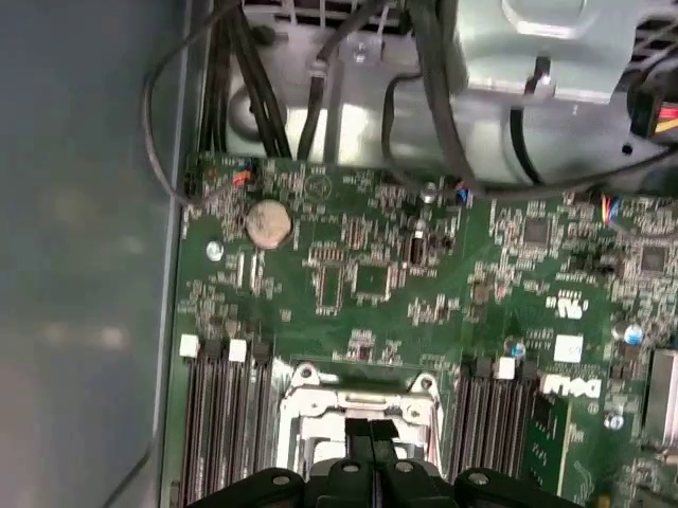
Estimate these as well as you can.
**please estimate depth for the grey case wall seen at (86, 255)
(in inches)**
Approx. 4.8 inches

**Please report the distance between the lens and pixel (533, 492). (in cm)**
Approx. 9.4 centimeters

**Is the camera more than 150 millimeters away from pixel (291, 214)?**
Yep

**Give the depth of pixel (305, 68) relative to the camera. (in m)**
Approx. 0.203 meters

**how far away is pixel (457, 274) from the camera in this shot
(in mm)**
Approx. 194 millimeters

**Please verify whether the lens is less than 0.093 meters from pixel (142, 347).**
Nope

